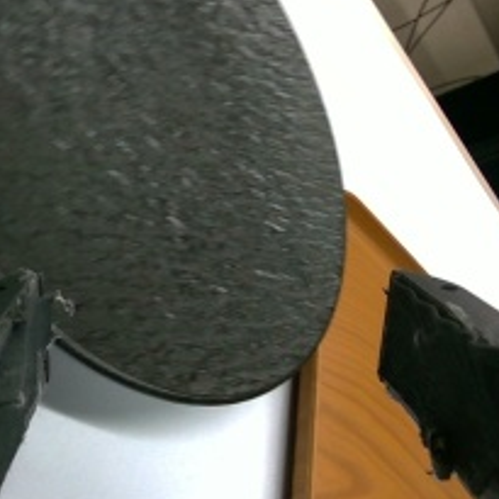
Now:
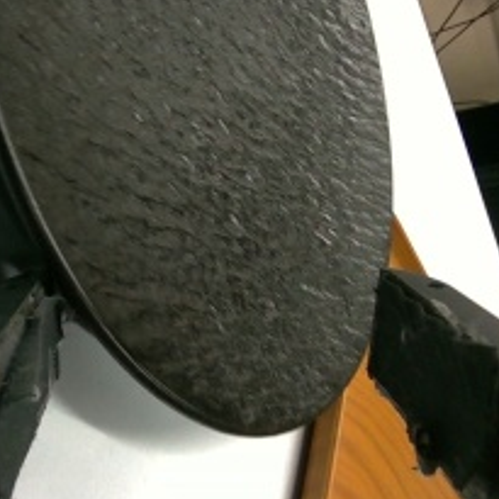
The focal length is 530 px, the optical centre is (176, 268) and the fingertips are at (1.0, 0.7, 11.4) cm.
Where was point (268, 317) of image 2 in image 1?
[220, 302]
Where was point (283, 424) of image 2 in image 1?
[241, 392]
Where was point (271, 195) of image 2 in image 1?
[212, 194]
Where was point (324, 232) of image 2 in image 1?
[275, 220]
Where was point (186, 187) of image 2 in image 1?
[119, 198]
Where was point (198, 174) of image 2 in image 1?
[130, 185]
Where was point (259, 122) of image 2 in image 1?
[190, 132]
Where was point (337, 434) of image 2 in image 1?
[315, 403]
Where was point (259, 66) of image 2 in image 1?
[183, 84]
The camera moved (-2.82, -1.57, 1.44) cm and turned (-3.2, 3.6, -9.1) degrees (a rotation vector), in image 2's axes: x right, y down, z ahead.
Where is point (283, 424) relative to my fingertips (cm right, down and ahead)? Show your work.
Same point in image 1: (241, 392)
Lens distortion: small
Corrected for the turn = (241, 392) rotated by (3.2, -3.6, 9.1) degrees = (189, 367)
Shift in x = 189 - 283 = -94 px
Pixels from centre = 189 - 176 = 13 px
Depth = (focal length × move right - pixels from centre × move ahead) / shift = (530 × (-2.82) - 13 × 1.44) / (-94) = (-1494.6 - 18.72) / (-94) = -1513.32 / (-94) = 16.1 cm
Right of the camera = (x - centre x) × depth / focal length = (283 - 176) × 16.1 / 530 = 3.3 cm
Down from the camera = (y - centre y) × depth / focal length = (424 - 268) × 16.1 / 530 = 4.7 cm
From the fingertips = (right, down, depth) - fingertips = (3.3, 4.7, 16.1) - (1.0, 0.7, 11.4) = (2.3, 4.0, 4.7) cm
Would closing now pinch that exact spot? no
